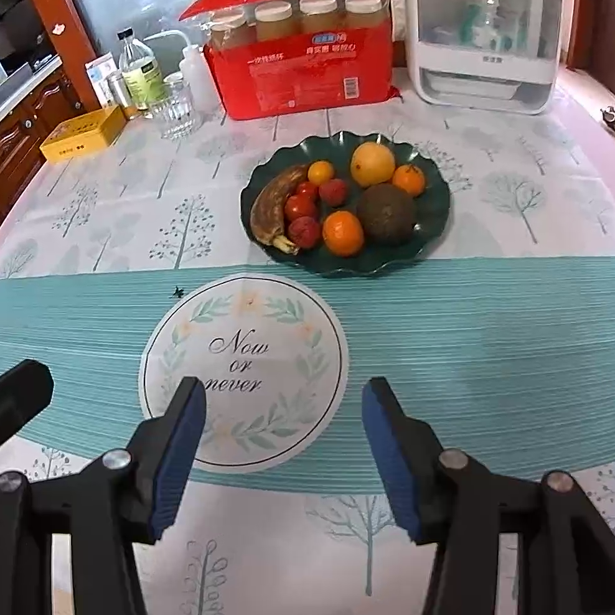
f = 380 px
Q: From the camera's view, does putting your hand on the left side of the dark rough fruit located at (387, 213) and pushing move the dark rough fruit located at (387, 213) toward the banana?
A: no
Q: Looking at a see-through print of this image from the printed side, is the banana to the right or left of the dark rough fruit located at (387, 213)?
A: left
